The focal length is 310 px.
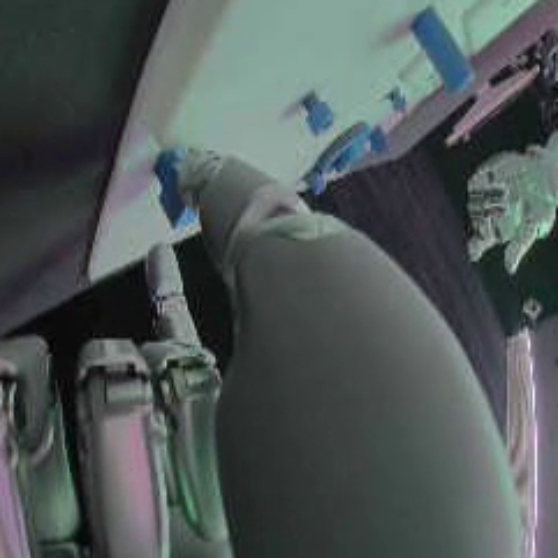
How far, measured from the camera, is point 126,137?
11.1cm

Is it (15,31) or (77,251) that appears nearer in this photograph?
(15,31)

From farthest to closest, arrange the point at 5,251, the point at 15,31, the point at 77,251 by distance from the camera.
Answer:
the point at 77,251
the point at 5,251
the point at 15,31

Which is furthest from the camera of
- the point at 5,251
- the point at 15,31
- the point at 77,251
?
the point at 77,251

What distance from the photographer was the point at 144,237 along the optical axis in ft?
0.608

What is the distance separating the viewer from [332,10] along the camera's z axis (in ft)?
0.320

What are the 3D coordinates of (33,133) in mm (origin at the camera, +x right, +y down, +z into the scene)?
(-80, -41, 80)

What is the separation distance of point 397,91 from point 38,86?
10.88 inches

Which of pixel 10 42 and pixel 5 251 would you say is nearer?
pixel 10 42

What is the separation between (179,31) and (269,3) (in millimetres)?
28

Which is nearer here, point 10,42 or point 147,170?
point 10,42

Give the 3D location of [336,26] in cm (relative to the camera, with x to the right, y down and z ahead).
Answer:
(2.4, -7.9, 10.8)

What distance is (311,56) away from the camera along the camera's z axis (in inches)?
4.61

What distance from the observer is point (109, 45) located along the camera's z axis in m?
0.078

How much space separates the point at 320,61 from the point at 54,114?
10.5 centimetres

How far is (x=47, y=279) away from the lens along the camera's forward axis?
150 mm

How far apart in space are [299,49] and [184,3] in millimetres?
47

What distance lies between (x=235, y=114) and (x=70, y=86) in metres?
0.063

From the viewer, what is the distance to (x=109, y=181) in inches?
4.94

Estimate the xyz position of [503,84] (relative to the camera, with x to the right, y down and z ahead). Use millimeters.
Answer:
(1072, -751, 1186)

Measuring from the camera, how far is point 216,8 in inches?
2.91

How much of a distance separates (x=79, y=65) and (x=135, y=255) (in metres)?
0.132

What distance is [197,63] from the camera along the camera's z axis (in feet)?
0.274
